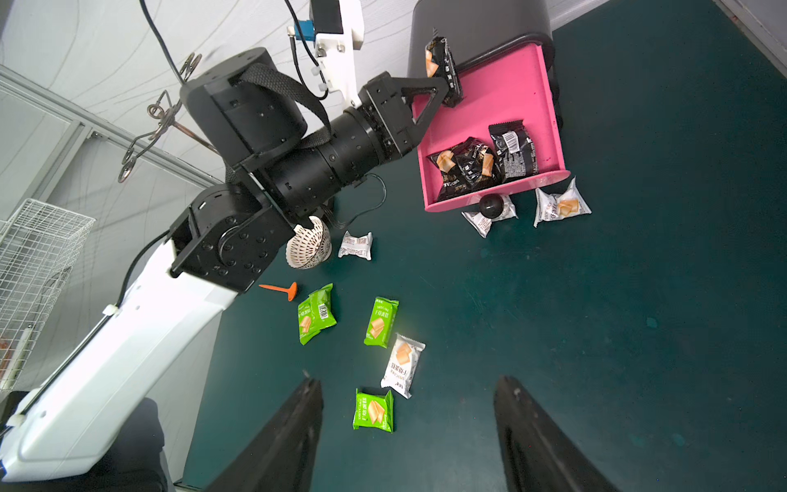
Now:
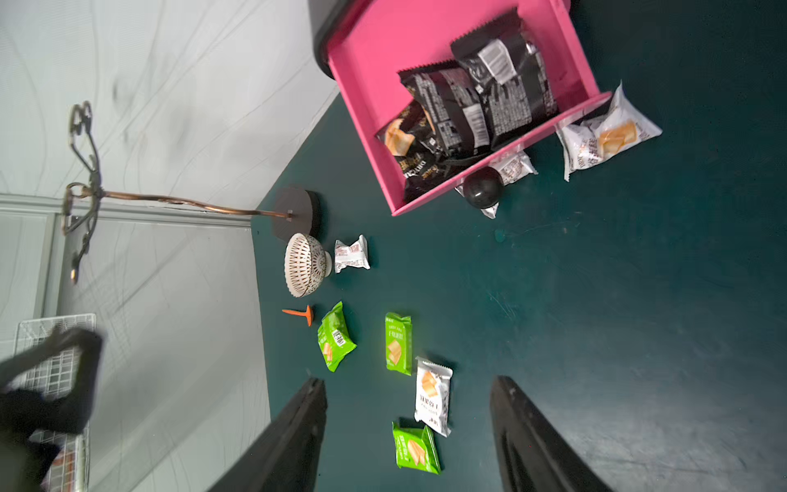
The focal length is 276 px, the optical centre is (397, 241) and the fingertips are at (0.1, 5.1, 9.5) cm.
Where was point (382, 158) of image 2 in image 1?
[429, 171]
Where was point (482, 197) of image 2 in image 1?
[490, 210]
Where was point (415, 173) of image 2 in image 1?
[451, 185]
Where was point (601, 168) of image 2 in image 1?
[556, 224]
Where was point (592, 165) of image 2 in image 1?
[552, 219]
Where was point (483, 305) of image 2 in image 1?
[461, 299]
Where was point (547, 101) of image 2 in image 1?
[534, 167]
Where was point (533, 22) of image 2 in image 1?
[532, 129]
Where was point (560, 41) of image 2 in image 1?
[548, 140]
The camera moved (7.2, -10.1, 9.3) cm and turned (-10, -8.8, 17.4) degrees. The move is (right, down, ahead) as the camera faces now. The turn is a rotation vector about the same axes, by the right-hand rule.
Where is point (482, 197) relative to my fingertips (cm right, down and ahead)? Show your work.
Match in image 1: (490, 210)
Lens distortion: small
Corrected for the turn = (490, 210) rotated by (10, 8.8, -17.4) degrees = (522, 120)
Shift in y = 120 - 197 = -77 px
Pixels from centre = 120 - 241 = -121 px
Depth = (focal length · move down - pixels from centre · move ahead) / shift = (276 · (-10.1) - (-121) · 9.3) / (-77) = (-2787.6 - (-1125.3)) / (-77) = -1662.3 / (-77) = 21.6 cm
Right of the camera ≈ 6.6 cm
Down from the camera ≈ -3.2 cm
Offset = (right, down, depth) - fingertips = (6.6, -3.2, 21.6) - (0.1, 5.1, 9.5) = (6.5, -8.3, 12.1) cm
Would the fingertips close on that exact spot? no
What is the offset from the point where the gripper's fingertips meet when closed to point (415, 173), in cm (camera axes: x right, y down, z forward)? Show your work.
Match in image 1: (451, 185)
Lens distortion: small
Corrected for the turn = (451, 185) rotated by (10, 8.8, -17.4) degrees = (471, 108)
Shift in y = 108 - 173 = -65 px
Pixels from centre = 108 - 241 = -133 px
Depth = (focal length · move down - pixels from centre · move ahead) / shift = (276 · (-10.1) - (-133) · 9.3) / (-65) = (-2787.6 - (-1236.9)) / (-65) = -1550.7 / (-65) = 23.9 cm
Right of the camera ≈ 1.5 cm
Down from the camera ≈ -5.5 cm
Offset = (right, down, depth) - fingertips = (1.5, -5.5, 23.9) - (0.1, 5.1, 9.5) = (1.4, -10.6, 14.4) cm
Would the fingertips close on that exact spot? no
